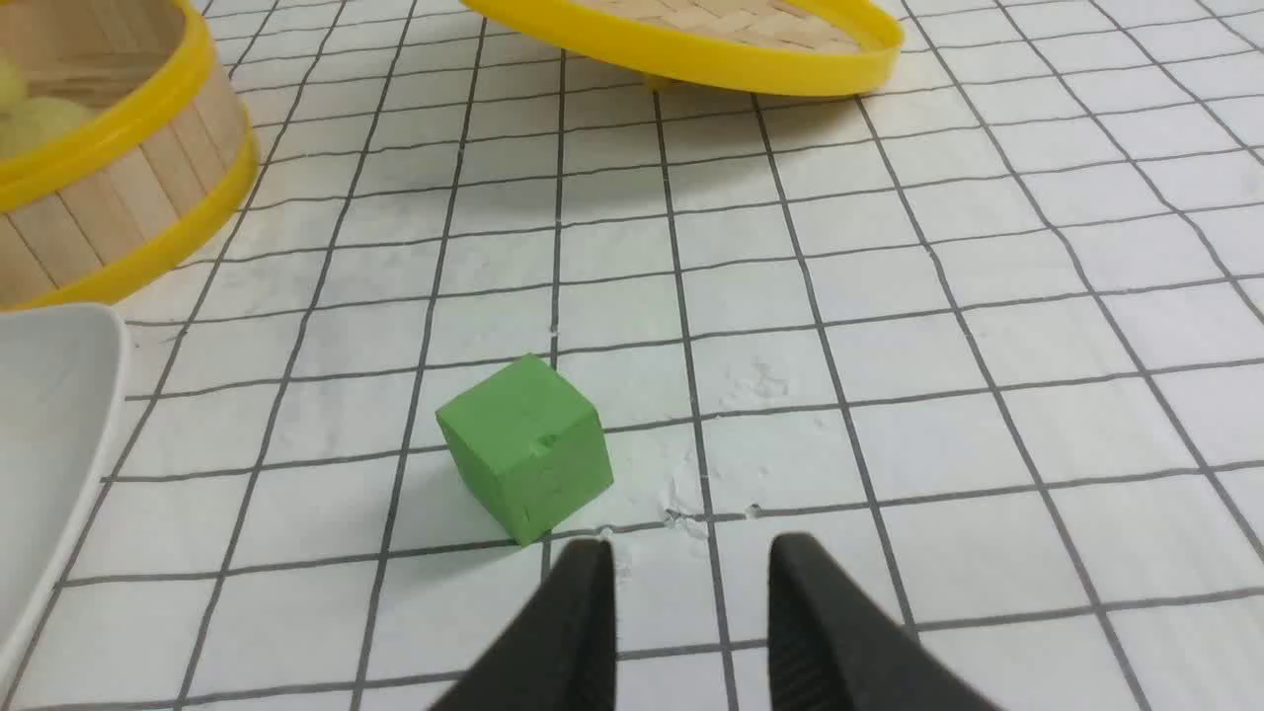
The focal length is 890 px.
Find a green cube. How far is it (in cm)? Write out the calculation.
Position in the image: (525, 447)
Edge pixels: (482, 381), (577, 510)
Span in pixels = √((577 − 482)² + (510 − 381)²) = 160 px
True span ≈ 4.5 cm
Depth = focal length × true span / span in pixels = 890 × 4.5 / 160 = 25.0 cm
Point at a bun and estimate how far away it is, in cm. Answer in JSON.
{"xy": [39, 119], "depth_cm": 37.3}
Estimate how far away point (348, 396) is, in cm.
30.4
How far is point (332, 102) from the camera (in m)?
0.469
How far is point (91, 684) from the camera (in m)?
0.233
